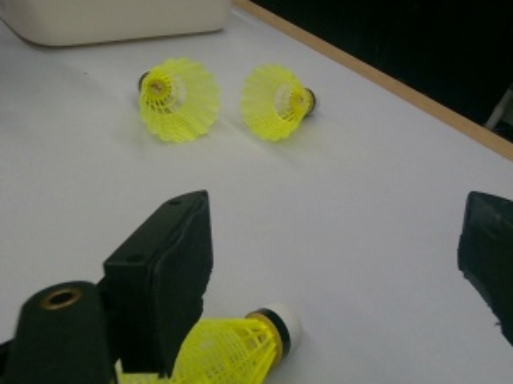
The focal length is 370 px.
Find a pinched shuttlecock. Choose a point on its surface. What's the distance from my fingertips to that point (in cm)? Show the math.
Where the fingertips would meet: at (332, 217), depth ≈ 11.2 cm
Pinched shuttlecock: at (178, 100), depth ≈ 29.4 cm
Forward = object depth - fingertip depth = 29.4 - 11.2 = 18.2 cm
Right of the fingertips ≈ -10.9 cm
Down from the fingertips ≈ -8.0 cm
Total distance = √(forward² + right² + down²) = √(18.2² + (-10.9)² + (-8.0)²) = 22.7 cm
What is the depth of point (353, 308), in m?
0.217
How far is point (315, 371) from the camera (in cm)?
18.5
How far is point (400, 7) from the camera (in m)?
1.427
